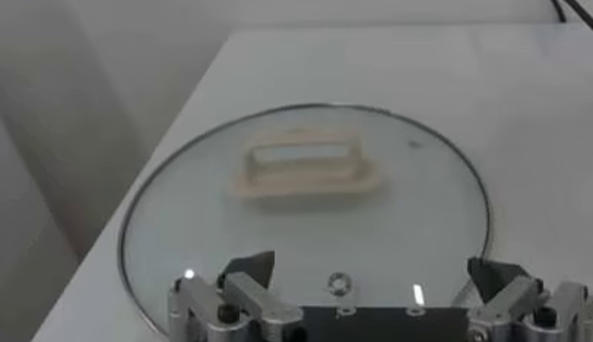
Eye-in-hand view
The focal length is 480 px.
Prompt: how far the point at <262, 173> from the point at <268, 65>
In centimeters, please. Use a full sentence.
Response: The vector from the point at <262, 173> to the point at <268, 65> has a length of 24.8 cm.

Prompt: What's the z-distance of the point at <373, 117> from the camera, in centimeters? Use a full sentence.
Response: In camera coordinates, the point at <373, 117> has a depth of 45.5 cm.

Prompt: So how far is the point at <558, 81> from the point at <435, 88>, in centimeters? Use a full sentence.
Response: The distance from the point at <558, 81> to the point at <435, 88> is 13.3 cm.

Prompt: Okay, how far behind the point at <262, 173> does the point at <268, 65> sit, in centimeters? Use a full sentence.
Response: Seen from the camera, the point at <268, 65> lies further off than the point at <262, 173> by about 21.2 cm.

